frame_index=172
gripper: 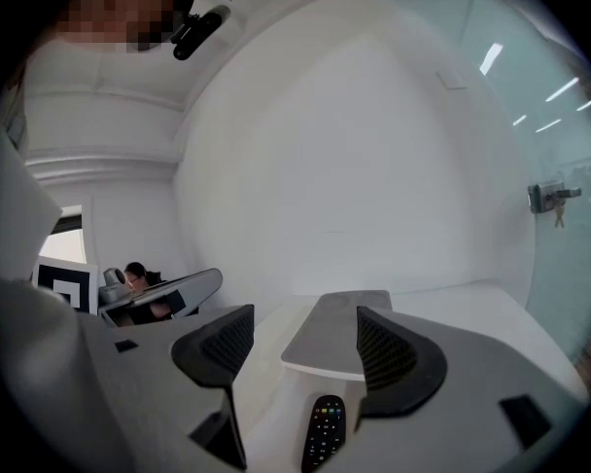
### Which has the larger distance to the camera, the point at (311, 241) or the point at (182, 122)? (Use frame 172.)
the point at (182, 122)

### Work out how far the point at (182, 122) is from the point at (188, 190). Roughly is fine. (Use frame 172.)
959 millimeters

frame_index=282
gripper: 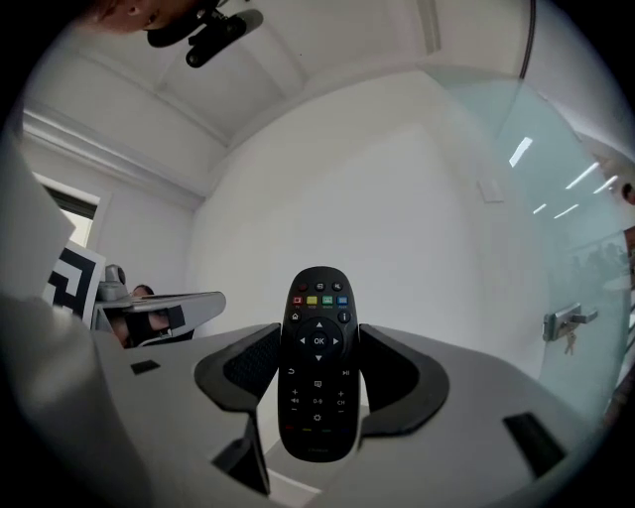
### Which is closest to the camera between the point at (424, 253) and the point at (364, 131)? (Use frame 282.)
the point at (424, 253)

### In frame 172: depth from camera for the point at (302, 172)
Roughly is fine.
551 millimeters

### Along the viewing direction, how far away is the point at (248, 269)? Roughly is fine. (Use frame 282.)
755 millimeters

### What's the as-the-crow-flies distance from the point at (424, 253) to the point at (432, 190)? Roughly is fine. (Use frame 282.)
231 millimeters

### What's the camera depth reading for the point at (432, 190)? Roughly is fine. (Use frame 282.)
428 millimeters

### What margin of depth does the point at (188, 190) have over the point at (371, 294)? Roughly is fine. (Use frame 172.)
792 millimeters

